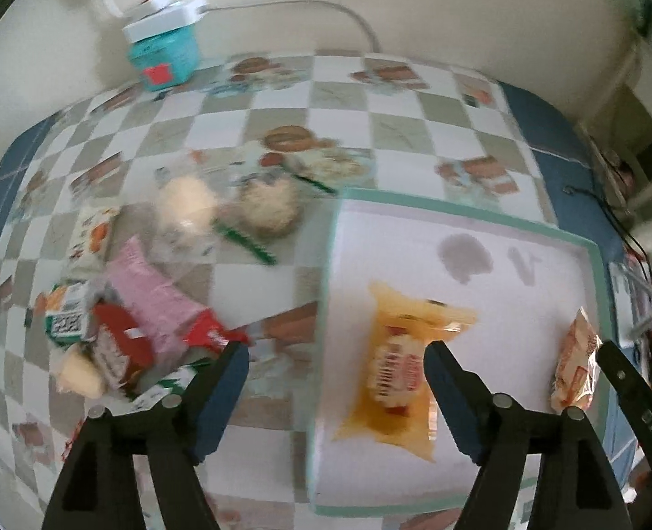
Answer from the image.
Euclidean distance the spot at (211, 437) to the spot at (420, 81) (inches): 16.4
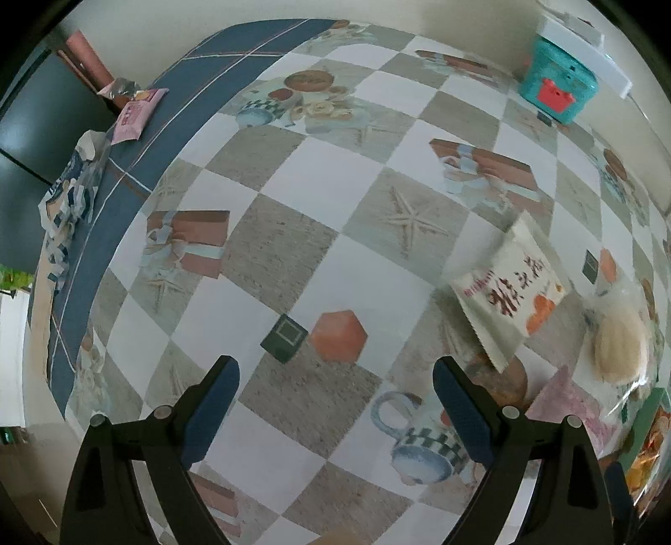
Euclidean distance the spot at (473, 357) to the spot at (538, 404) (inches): 2.3
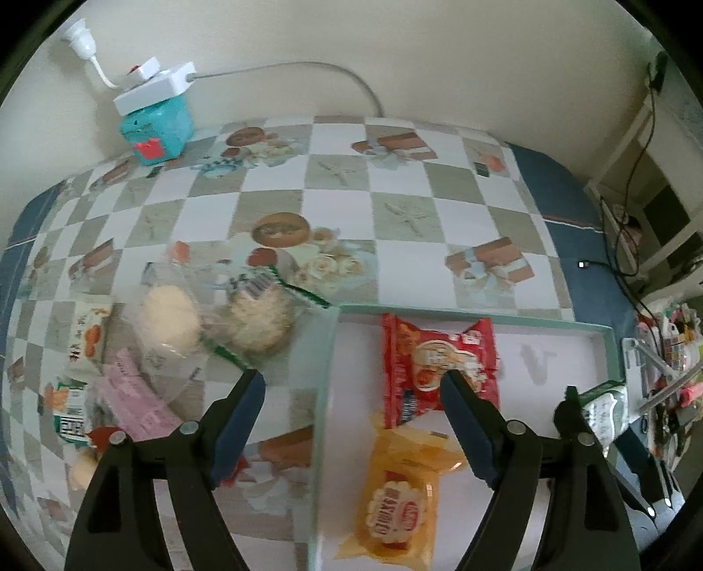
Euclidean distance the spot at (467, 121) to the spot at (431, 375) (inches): 14.9
